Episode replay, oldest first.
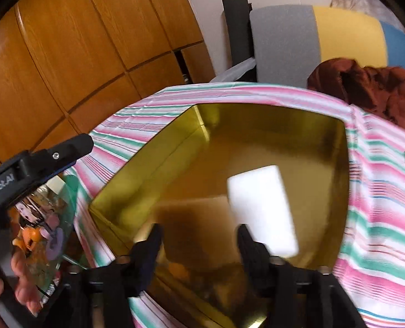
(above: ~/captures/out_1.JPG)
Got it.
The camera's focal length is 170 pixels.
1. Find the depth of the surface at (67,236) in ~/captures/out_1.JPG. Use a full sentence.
Seen from the camera, the surface at (67,236) in ~/captures/out_1.JPG lies at a depth of 0.254 meters.
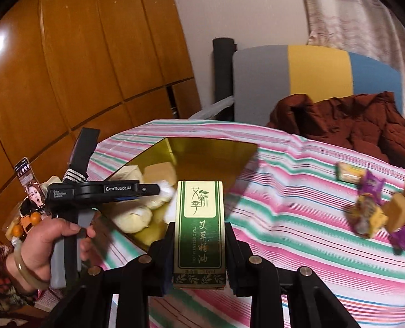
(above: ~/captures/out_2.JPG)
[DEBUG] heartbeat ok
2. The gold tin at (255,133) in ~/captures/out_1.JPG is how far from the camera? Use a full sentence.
The range from the camera to the gold tin at (255,133) in ~/captures/out_1.JPG is 0.285 meters.
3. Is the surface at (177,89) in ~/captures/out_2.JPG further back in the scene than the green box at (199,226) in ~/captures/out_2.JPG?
yes
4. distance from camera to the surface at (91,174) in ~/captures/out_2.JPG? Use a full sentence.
The distance between the lens and the surface at (91,174) in ~/captures/out_2.JPG is 0.528 meters.
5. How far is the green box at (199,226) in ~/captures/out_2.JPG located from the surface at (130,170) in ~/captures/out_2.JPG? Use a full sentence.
The distance separating the green box at (199,226) in ~/captures/out_2.JPG and the surface at (130,170) in ~/captures/out_2.JPG is roughly 0.297 meters.
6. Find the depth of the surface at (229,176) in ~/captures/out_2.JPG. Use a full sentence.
The camera is separated from the surface at (229,176) in ~/captures/out_2.JPG by 0.350 meters.
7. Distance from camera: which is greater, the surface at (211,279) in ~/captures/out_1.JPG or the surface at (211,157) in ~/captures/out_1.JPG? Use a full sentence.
Of the surface at (211,279) in ~/captures/out_1.JPG and the surface at (211,157) in ~/captures/out_1.JPG, the one sitting further away is the surface at (211,157) in ~/captures/out_1.JPG.
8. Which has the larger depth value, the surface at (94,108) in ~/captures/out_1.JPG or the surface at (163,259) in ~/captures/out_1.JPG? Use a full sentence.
Between the surface at (94,108) in ~/captures/out_1.JPG and the surface at (163,259) in ~/captures/out_1.JPG, the one lying at greater depth is the surface at (94,108) in ~/captures/out_1.JPG.
